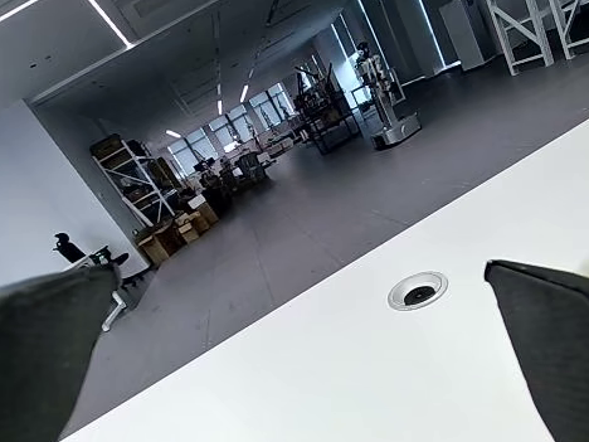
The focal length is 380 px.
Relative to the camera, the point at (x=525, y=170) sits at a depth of 57 centimetres.
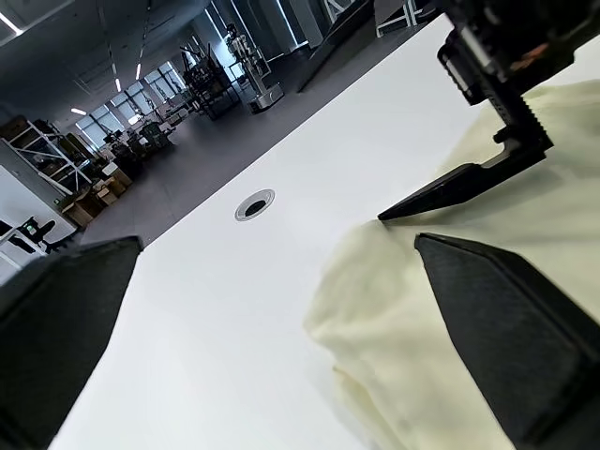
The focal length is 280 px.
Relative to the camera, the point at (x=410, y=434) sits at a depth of 12 centimetres.
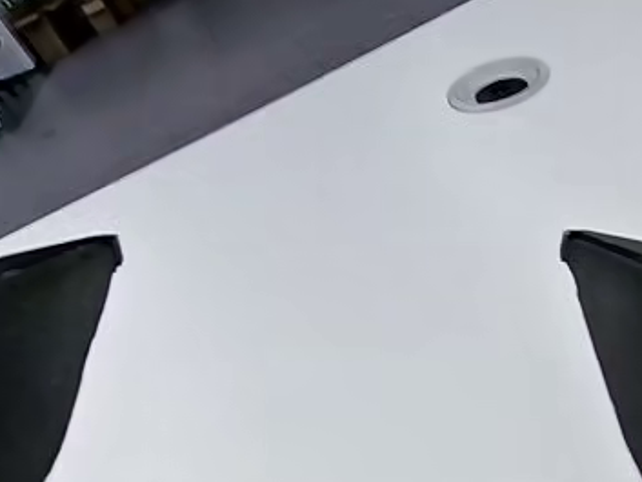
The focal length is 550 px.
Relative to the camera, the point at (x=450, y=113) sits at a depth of 37 centimetres.
